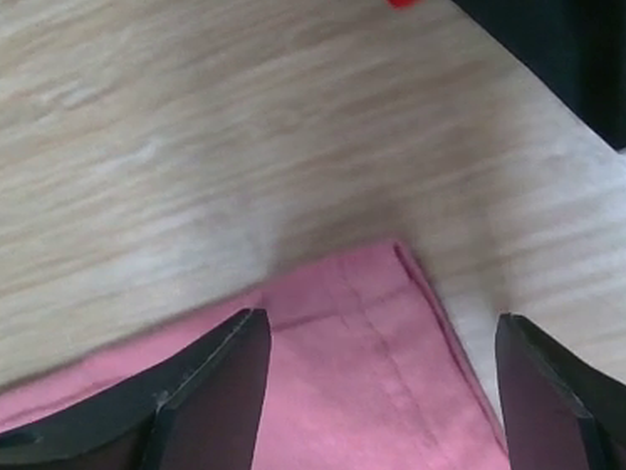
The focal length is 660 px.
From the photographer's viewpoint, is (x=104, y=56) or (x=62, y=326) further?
(x=62, y=326)

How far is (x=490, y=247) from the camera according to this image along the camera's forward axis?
5.69 inches

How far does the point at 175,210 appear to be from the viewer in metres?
0.15

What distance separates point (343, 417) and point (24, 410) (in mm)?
86

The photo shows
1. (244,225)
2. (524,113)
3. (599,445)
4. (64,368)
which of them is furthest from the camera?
(64,368)

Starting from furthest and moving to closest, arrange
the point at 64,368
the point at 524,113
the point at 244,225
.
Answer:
the point at 64,368
the point at 244,225
the point at 524,113

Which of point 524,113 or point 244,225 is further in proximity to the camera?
point 244,225

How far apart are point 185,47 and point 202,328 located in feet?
0.22

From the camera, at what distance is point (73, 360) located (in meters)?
0.18

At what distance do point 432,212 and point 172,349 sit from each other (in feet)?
0.24

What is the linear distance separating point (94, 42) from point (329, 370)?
0.299 ft

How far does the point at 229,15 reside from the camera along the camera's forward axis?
135 mm

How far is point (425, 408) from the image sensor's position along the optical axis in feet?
0.54

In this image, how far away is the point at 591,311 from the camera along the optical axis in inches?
5.75

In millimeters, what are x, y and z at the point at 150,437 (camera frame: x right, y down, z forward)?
(-19, 24, 81)

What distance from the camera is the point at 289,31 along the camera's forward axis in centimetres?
13.4

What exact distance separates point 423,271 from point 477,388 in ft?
0.11

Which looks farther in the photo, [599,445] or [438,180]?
[438,180]

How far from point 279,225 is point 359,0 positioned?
52 millimetres

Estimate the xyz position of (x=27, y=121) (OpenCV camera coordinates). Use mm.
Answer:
(-62, -25, 152)

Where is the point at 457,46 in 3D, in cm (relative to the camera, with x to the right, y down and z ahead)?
(2.9, -3.8, 12.9)

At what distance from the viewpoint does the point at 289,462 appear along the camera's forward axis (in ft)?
0.58

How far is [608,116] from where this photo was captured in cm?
11.1
